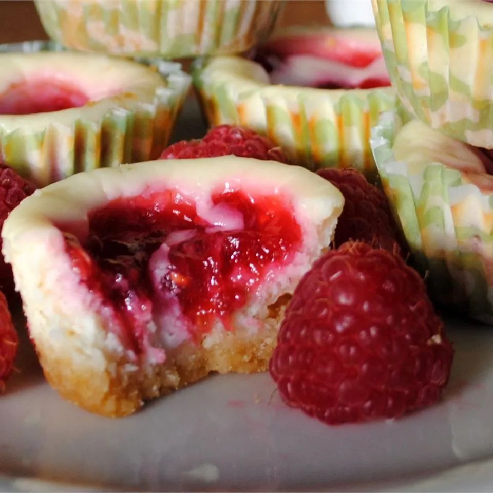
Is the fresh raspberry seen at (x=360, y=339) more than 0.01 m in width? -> yep
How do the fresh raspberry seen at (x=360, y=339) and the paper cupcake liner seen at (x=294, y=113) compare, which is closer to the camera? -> The fresh raspberry is closest.
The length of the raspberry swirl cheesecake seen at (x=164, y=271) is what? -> Best guess, 0.047 m.
